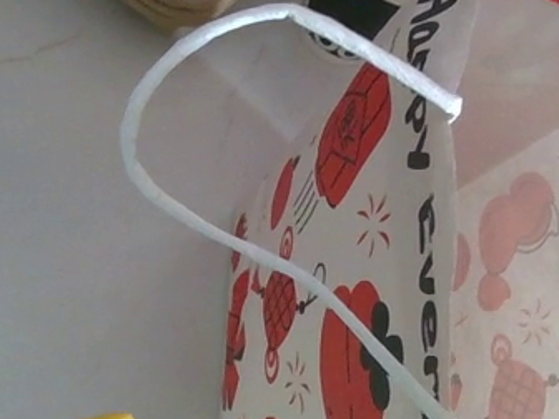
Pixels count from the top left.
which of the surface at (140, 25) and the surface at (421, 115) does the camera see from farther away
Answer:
The surface at (140, 25) is farther.
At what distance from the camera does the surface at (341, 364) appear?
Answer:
Roughly 21.1 cm from the viewpoint.
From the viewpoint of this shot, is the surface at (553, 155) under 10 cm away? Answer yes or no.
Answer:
No
